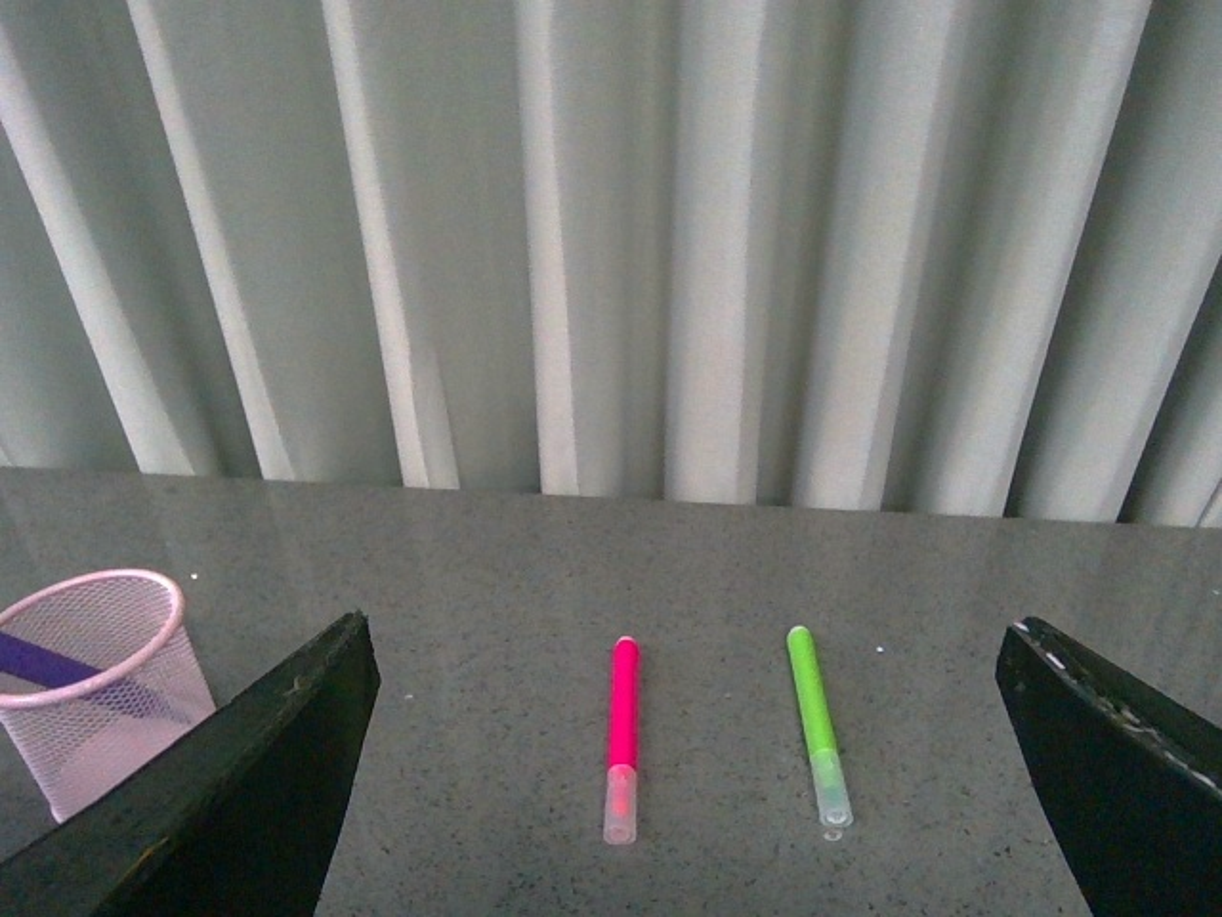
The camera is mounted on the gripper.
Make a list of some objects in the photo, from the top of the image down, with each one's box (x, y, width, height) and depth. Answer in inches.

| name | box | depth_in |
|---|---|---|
| pink mesh cup | [0, 569, 216, 252] | 15.3 |
| green marker | [787, 627, 66, 202] | 14.8 |
| pink marker | [603, 636, 37, 208] | 14.5 |

